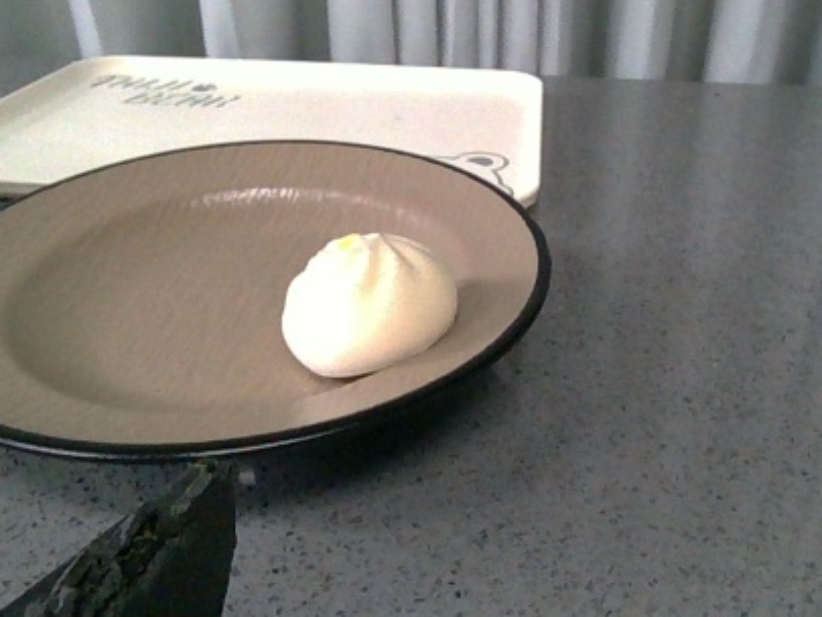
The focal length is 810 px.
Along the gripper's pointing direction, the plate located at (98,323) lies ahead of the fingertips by 18.0 cm.
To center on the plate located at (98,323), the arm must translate left.
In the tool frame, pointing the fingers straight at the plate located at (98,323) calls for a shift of 15.1 cm left and 8.7 cm down.
